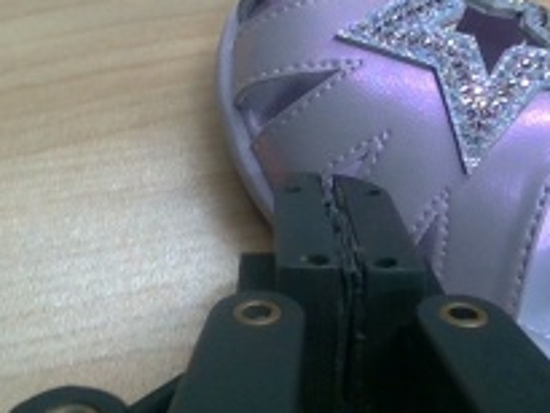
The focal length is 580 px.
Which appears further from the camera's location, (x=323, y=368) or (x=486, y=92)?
(x=486, y=92)

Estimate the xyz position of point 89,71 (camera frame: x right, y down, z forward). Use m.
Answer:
(-0.041, -0.030, 0.132)

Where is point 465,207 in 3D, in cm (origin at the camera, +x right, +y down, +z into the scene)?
(3.2, 0.0, 9.7)

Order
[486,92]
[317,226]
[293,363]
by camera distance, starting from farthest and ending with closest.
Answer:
[486,92]
[317,226]
[293,363]

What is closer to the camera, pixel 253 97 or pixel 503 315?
pixel 503 315

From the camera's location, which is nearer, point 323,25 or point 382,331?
point 382,331

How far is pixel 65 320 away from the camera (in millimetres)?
109

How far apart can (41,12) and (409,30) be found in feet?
0.268

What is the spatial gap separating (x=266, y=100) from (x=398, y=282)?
5.6 centimetres

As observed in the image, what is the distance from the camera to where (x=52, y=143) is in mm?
123

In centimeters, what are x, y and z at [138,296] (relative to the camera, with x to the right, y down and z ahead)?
(-2.7, 1.8, 11.5)

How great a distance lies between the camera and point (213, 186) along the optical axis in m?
0.129

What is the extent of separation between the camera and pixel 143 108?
5.19 inches

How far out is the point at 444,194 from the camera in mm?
97

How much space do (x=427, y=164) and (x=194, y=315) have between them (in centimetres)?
5.4

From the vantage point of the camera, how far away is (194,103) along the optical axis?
13.6cm

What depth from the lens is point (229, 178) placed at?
130 millimetres

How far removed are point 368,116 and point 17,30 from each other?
0.264ft

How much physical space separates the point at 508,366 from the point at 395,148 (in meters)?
0.046

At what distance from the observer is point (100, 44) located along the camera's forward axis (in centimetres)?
13.5

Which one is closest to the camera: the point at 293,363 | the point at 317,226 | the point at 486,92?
the point at 293,363

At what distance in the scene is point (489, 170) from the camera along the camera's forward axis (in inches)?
4.19

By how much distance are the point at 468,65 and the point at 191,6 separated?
72mm
